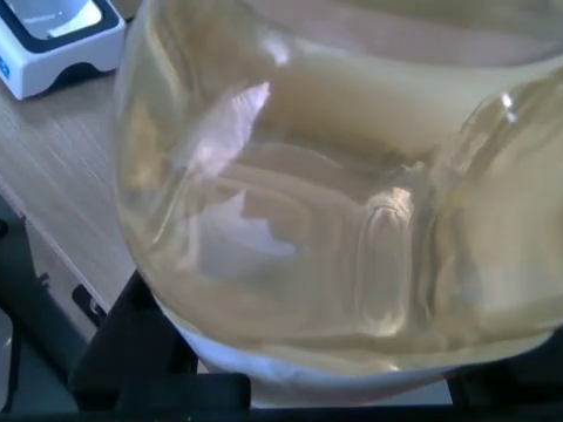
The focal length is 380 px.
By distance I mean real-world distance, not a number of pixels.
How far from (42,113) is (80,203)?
9.7 centimetres

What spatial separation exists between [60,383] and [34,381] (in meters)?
0.053

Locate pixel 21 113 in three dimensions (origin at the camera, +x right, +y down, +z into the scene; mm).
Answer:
(-243, -92, 350)

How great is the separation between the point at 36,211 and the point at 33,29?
157 mm

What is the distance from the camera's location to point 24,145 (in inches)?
13.49

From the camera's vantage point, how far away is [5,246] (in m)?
0.874

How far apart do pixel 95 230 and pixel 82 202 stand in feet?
0.097

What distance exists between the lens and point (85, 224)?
1.142 feet

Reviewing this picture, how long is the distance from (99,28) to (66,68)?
0.049 m

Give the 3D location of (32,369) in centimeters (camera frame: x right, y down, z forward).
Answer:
(-54.6, 34.9, 82.1)

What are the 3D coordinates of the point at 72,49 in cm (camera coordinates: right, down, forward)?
(-18.8, -14.5, 33.6)

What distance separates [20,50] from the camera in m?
0.313

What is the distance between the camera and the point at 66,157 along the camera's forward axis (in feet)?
1.175

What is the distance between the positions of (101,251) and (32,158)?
0.105m

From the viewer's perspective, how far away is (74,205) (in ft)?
1.145

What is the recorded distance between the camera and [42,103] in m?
0.363

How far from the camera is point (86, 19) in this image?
34.4 centimetres

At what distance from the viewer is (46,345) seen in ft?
2.793
